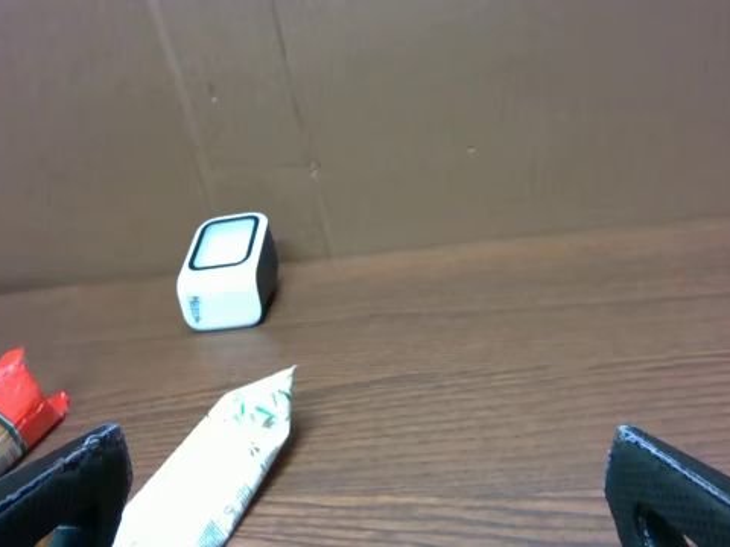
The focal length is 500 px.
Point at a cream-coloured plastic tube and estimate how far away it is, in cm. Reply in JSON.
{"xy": [184, 511], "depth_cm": 27.9}
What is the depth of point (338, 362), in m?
0.440
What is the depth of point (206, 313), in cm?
52.1
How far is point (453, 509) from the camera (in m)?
0.287
